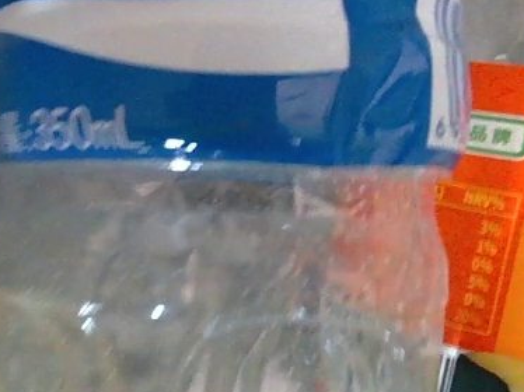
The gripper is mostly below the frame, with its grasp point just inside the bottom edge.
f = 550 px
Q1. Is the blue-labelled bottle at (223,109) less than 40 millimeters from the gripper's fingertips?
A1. No.

